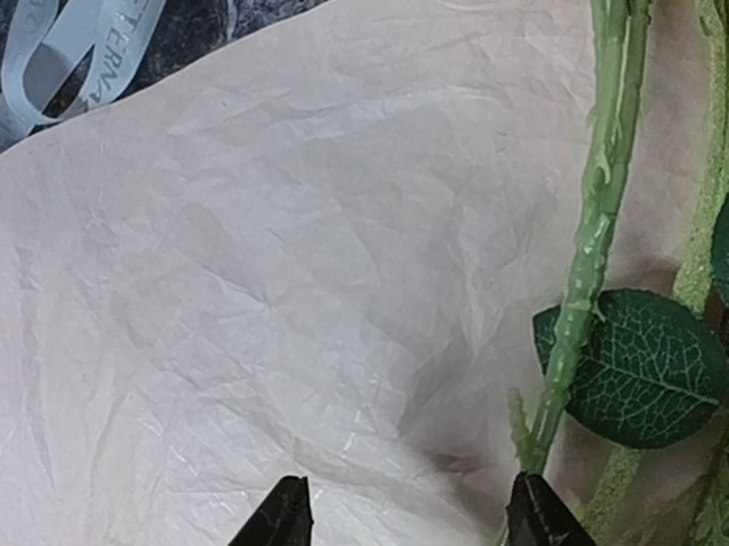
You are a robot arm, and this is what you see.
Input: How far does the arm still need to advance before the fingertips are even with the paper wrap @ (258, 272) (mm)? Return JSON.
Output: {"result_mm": 60}
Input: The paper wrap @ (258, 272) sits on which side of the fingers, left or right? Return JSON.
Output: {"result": "left"}
